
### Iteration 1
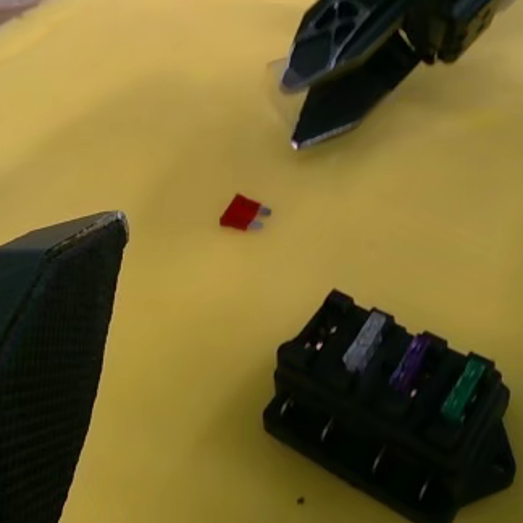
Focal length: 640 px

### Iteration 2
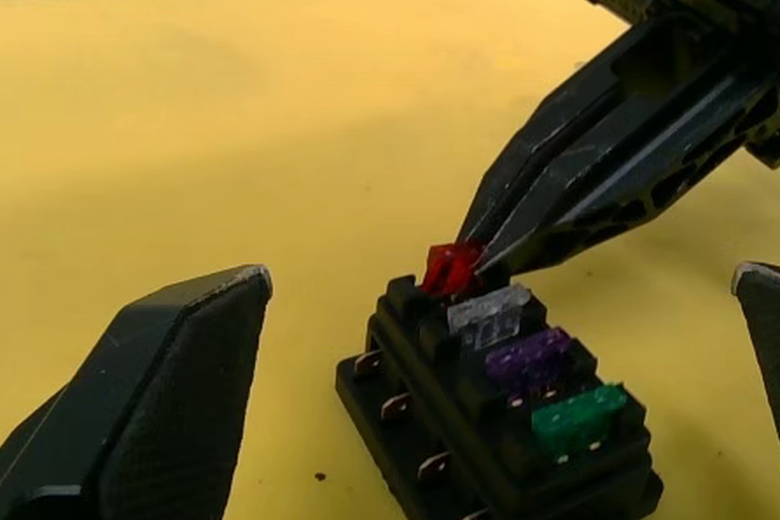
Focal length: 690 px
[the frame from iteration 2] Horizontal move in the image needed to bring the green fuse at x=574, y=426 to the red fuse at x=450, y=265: left.
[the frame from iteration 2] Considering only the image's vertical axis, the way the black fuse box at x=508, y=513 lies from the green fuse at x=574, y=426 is down.
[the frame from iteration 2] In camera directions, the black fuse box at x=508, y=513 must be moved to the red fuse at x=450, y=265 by 10 millimetres left, 45 millimetres up and 30 millimetres forward.
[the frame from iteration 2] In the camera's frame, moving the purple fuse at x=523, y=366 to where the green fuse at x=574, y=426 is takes 8 millimetres right, 9 millimetres down and 10 millimetres back.
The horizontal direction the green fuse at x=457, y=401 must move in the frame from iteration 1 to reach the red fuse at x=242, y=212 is left.
